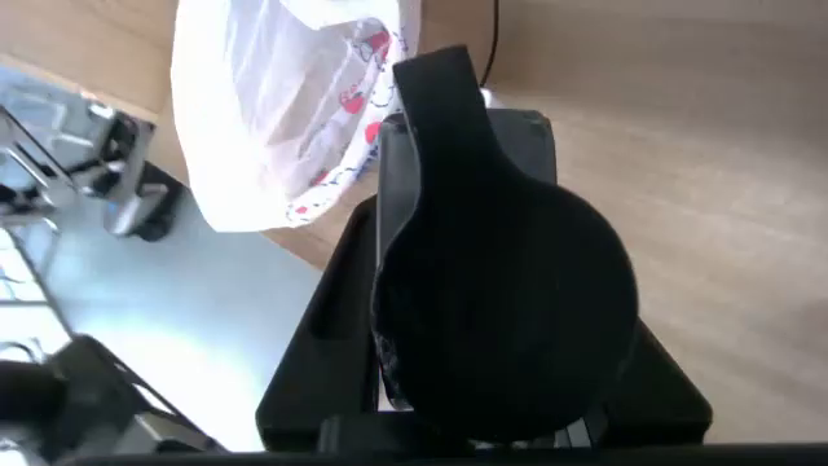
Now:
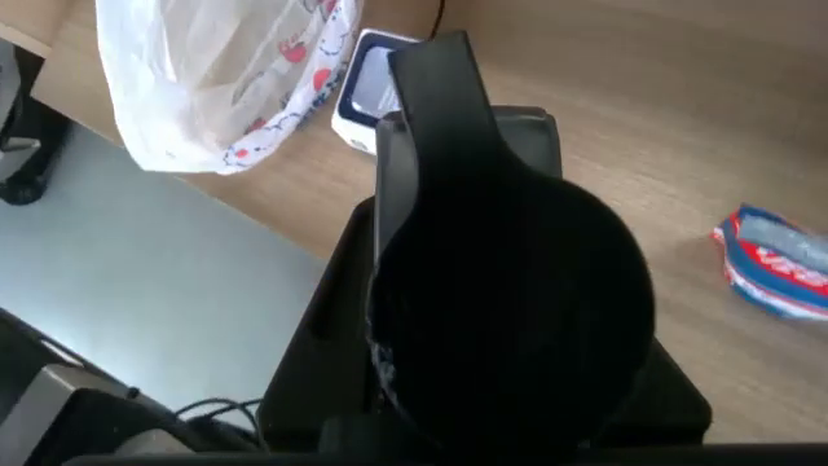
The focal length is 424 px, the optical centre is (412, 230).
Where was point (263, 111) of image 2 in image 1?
[325, 163]
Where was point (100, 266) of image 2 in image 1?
[212, 294]
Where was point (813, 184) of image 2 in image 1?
out of view
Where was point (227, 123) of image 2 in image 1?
[293, 176]
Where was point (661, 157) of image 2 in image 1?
[768, 195]
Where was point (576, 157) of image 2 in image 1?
[656, 198]
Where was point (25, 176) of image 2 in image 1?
[154, 216]
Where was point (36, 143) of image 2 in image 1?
[163, 187]
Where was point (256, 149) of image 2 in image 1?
[316, 205]
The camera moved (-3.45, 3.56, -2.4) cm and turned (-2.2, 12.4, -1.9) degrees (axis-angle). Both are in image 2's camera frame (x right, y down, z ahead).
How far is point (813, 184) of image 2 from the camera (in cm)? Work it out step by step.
Same point in image 1: out of view, so can't triangulate
Depth ~ 34.5 cm
